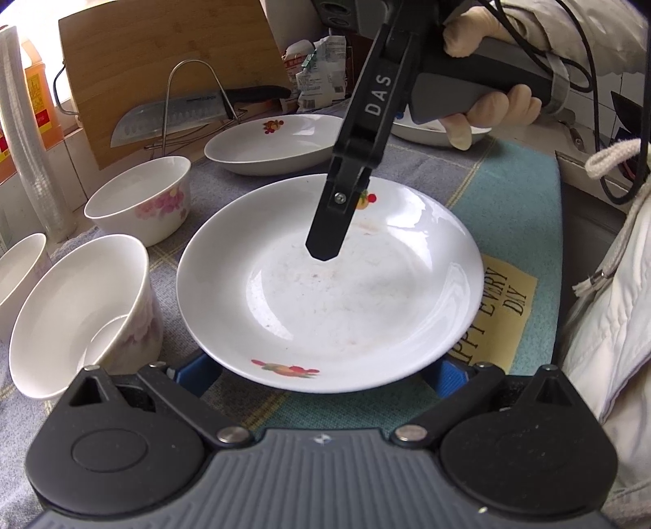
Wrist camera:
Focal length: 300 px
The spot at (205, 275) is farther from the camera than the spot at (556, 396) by 11.2 centimetres.
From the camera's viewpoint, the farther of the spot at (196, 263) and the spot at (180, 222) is the spot at (180, 222).
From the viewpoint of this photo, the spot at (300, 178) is 23.6 centimetres away.
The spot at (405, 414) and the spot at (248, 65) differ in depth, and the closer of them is the spot at (405, 414).
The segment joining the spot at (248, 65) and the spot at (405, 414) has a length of 51.4 centimetres.
